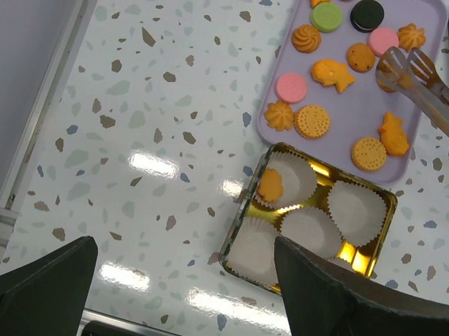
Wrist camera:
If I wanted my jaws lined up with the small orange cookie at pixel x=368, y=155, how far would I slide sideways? Looks like 24.0 cm to the right.
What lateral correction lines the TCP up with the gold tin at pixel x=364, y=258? From here, 21.1 cm to the right.
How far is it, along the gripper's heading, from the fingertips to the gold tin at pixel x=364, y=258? Close to 10.9 cm.
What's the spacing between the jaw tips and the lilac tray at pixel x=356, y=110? 39.5 cm away.
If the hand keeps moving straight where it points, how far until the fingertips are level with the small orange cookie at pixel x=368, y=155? Looks like 23.4 cm.
